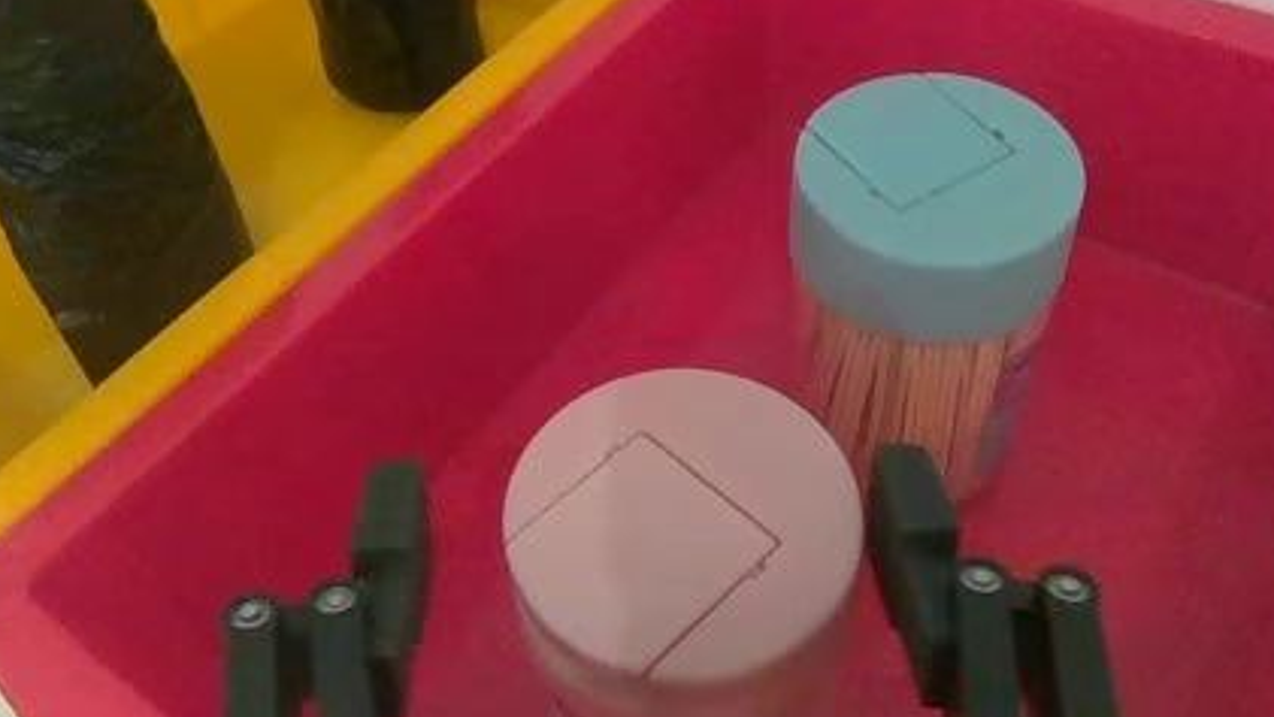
Find the true width of the pink jar located at (685, 552). I need it in centimetres. A rough figure will do.
Answer: 5
From the camera, how far is the pink jar located at (685, 552), in centimetres? A rough figure will do.
Answer: 16
